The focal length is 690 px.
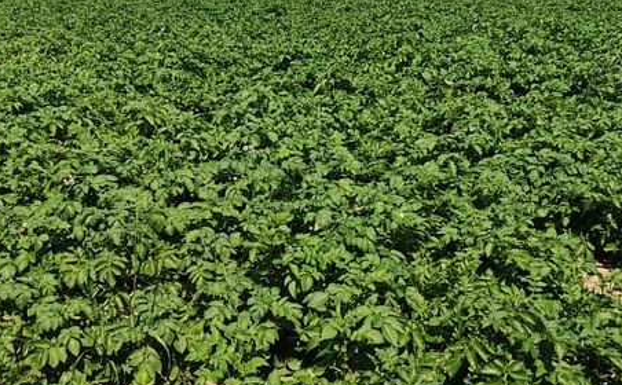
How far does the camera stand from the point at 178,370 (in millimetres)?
3961

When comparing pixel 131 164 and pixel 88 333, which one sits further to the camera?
pixel 131 164

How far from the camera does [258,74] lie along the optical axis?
10.3m

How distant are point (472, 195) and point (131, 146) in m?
3.17

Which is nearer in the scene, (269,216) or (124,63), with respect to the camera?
(269,216)

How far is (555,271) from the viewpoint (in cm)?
431

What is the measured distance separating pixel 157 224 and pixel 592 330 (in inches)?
109

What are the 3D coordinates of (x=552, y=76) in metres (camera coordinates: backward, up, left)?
(-10.55, 1.75, -3.60)

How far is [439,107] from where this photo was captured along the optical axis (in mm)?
8460

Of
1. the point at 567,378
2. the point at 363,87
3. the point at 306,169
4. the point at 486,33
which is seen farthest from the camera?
the point at 486,33

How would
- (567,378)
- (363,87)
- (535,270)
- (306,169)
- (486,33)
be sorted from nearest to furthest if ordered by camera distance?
(567,378) → (535,270) → (306,169) → (363,87) → (486,33)

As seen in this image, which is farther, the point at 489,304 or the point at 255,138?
the point at 255,138

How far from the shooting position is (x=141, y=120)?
25.6 ft

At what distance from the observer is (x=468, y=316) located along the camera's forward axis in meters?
3.85

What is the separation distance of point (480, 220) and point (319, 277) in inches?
53.2

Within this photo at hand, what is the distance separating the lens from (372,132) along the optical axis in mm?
7299

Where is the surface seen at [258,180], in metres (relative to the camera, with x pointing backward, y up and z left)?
(-5.40, 0.09, 0.42)

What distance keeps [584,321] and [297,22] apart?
15.1 m

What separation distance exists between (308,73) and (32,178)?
5.81 metres

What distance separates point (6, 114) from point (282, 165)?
378 cm

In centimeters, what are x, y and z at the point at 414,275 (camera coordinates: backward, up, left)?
(-419, -49, -61)

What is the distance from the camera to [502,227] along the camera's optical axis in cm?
476

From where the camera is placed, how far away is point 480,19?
18.0m
